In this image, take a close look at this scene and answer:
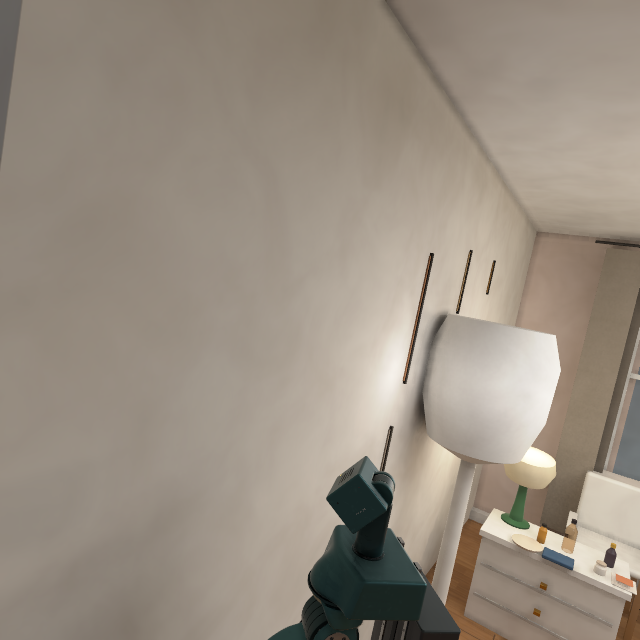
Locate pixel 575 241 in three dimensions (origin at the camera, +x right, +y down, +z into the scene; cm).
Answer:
(242.5, -74.5, 437.0)

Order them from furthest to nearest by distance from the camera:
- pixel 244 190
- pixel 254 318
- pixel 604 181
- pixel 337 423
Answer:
pixel 604 181 → pixel 337 423 → pixel 254 318 → pixel 244 190

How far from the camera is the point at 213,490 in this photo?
1.228 metres

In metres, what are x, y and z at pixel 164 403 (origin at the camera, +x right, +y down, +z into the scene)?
(-0.346, 0.186, 1.024)

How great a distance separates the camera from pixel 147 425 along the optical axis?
997 mm

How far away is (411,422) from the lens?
2511mm

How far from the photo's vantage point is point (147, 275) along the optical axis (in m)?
0.918

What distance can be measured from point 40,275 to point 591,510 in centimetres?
433.9

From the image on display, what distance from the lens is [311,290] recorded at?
4.663 ft

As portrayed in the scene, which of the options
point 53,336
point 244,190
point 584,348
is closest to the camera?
point 53,336

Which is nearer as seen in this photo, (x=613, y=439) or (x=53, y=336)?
(x=53, y=336)

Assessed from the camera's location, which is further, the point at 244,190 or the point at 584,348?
the point at 584,348

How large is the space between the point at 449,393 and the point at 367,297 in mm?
838

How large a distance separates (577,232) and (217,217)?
4161mm

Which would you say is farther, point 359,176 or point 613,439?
point 613,439

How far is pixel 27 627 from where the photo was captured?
2.820ft

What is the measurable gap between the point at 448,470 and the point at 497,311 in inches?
52.66

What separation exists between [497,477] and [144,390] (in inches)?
178.33

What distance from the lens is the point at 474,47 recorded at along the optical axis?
62.47 inches

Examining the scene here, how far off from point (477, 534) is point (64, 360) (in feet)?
14.962

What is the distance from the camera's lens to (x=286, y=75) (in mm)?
1131

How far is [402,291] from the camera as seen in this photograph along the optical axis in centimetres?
202.5

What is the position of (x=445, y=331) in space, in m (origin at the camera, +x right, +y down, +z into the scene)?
(0.655, 0.060, 2.401)
